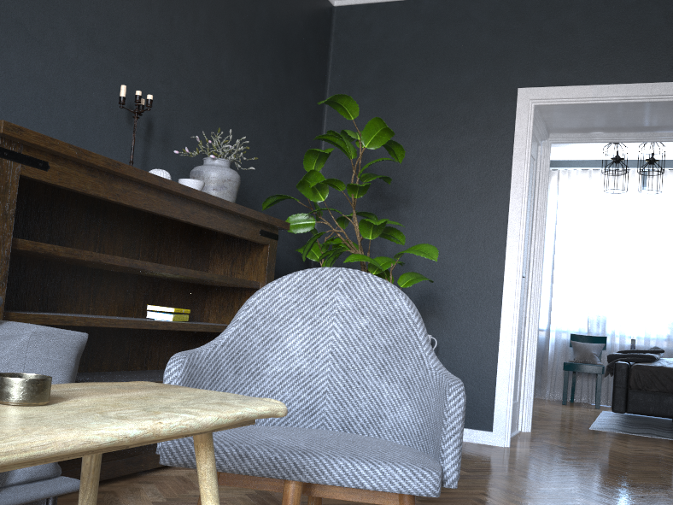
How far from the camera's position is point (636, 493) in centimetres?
353

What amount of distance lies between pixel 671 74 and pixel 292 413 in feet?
12.4

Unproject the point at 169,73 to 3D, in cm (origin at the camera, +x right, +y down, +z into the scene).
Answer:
(-82, -88, 372)

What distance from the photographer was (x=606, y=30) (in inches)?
188

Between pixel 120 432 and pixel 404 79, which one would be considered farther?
pixel 404 79

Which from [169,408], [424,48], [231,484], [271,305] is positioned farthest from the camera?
[424,48]

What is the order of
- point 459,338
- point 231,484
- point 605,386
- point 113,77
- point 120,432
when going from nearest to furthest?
point 120,432 < point 231,484 < point 113,77 < point 459,338 < point 605,386

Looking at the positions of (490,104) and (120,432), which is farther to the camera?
(490,104)

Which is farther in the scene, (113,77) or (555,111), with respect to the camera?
(555,111)

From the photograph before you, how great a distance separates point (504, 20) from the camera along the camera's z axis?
503 cm

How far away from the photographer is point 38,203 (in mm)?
2902

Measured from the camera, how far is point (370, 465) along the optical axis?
4.80 feet

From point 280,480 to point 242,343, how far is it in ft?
1.12

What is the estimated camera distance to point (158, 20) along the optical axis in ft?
11.9

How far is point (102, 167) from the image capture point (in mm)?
2618

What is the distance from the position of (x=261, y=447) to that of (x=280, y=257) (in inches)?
135

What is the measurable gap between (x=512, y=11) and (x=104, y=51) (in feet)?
9.37

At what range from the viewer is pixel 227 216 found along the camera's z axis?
11.4 feet

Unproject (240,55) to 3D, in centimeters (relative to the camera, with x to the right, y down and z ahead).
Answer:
(-55, -112, 434)

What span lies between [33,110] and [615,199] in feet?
24.7

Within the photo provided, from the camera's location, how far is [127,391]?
3.44ft

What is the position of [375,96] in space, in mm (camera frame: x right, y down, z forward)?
(271, -1084, 5322)

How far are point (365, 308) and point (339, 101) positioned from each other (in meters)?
2.45
